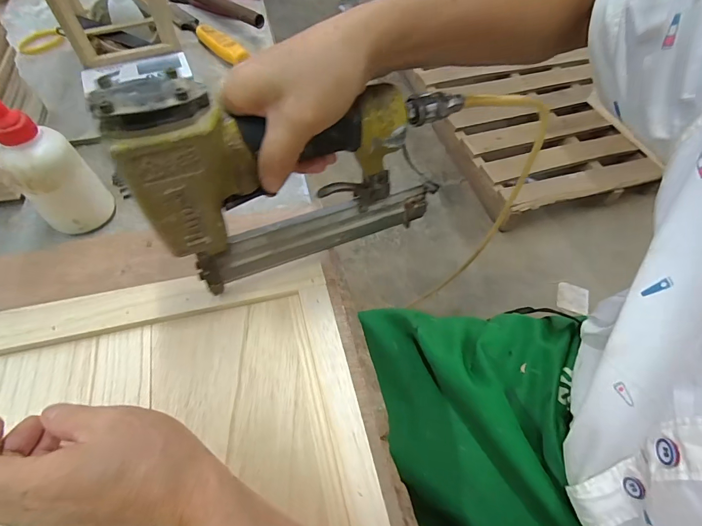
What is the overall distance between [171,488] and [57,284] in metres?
0.242

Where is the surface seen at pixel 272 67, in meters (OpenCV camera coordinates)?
(-0.045, -0.113, 0.217)

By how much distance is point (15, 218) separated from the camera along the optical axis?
39.5 cm

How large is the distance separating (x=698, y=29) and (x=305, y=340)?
318 mm

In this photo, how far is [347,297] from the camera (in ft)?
1.216

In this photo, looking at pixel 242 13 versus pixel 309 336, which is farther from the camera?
pixel 242 13

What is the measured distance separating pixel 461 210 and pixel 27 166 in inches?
47.85

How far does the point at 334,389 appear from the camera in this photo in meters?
0.293

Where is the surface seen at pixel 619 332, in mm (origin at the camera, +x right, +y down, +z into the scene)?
(158, 41, 221)

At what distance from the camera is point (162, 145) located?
0.200m

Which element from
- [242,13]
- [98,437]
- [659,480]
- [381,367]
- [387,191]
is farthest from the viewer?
[242,13]

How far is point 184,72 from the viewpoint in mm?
483

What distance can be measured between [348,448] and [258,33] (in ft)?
1.973

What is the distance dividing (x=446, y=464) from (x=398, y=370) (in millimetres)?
101

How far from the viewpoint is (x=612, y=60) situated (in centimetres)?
25.1

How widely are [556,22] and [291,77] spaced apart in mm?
208

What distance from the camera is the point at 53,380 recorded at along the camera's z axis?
0.289m

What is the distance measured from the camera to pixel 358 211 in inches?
13.07

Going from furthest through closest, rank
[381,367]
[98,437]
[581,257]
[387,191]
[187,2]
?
[581,257] → [187,2] → [381,367] → [387,191] → [98,437]

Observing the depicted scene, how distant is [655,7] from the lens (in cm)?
22.0

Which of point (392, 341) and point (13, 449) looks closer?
point (13, 449)

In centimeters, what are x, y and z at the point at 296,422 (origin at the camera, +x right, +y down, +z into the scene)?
(-4.2, 12.1, 28.5)
